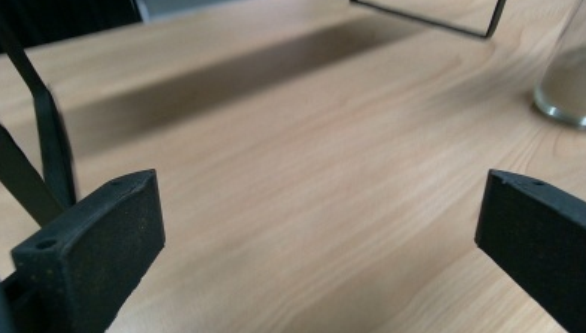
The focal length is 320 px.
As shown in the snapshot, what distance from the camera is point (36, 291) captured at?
0.182ft

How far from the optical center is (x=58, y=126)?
0.299 meters

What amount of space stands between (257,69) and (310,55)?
6.9 cm

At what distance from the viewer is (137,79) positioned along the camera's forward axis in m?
0.365

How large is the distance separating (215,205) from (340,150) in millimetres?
105

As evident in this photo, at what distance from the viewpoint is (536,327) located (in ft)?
0.518

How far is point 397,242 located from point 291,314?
75 millimetres

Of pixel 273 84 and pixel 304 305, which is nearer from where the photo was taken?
pixel 304 305

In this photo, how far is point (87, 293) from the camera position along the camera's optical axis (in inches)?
2.40

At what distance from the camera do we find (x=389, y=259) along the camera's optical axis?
18.6 centimetres

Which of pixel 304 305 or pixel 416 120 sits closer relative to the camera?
pixel 304 305

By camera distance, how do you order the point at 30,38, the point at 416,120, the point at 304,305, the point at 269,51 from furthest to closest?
the point at 30,38
the point at 269,51
the point at 416,120
the point at 304,305

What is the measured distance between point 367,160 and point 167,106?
203 mm

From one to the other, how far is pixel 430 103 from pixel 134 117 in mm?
280

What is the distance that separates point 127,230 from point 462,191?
0.212 meters

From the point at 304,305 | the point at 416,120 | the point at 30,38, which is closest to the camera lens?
the point at 304,305

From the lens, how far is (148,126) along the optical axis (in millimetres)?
295

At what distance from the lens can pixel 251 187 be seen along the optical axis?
232mm

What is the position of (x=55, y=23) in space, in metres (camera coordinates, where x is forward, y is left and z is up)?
(1.533, 1.164, 0.704)

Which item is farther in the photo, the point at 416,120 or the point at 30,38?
the point at 30,38

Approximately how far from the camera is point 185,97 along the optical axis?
0.329m

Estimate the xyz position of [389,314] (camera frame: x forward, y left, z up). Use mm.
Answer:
(163, -48, -74)

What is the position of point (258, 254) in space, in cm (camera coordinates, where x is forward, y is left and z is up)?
(19.1, 2.0, -5.2)
